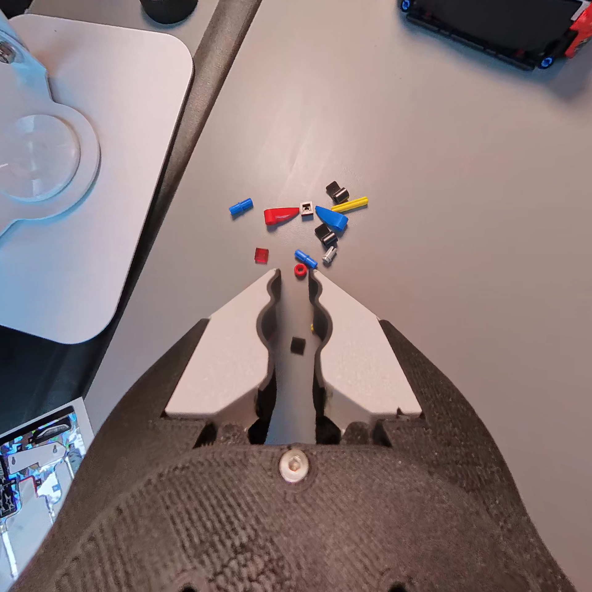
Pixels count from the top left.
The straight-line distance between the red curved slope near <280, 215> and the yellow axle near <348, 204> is 43mm.
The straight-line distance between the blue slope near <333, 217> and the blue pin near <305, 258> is 30mm.
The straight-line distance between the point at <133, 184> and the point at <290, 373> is 164mm.
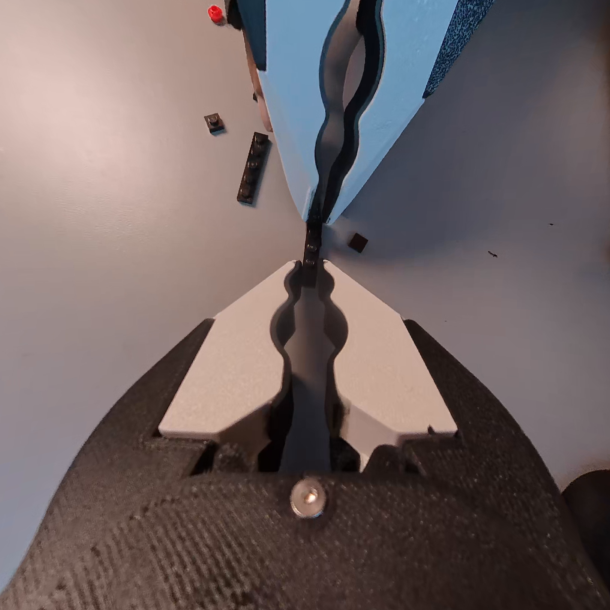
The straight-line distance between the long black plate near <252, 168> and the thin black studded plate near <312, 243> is 52mm.
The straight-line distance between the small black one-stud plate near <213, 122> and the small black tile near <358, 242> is 100mm.
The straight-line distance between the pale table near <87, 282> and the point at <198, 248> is 54mm.
